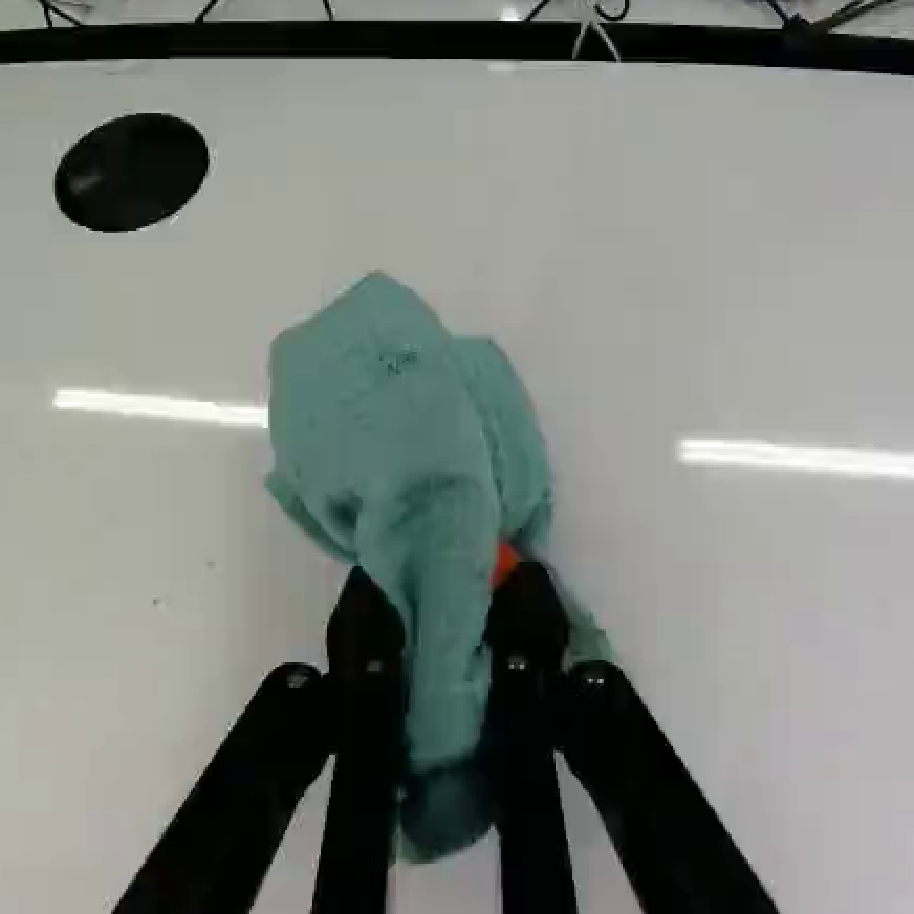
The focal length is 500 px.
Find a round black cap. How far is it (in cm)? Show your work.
Position in the image: (131, 172)
Edges: (54, 198), (206, 147)
Span in the image = sqrt((206 - 54)**2 + (198 - 147)**2) = 160 px
Actual span ~ 8.7 cm
Distance = focal length * actual span / span in the image = 500 * 8.7 / 160 = 27.2 cm
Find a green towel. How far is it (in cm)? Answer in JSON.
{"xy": [399, 414], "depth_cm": 13.4}
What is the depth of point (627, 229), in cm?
25.3
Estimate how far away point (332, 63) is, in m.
0.297
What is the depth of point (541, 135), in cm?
27.5
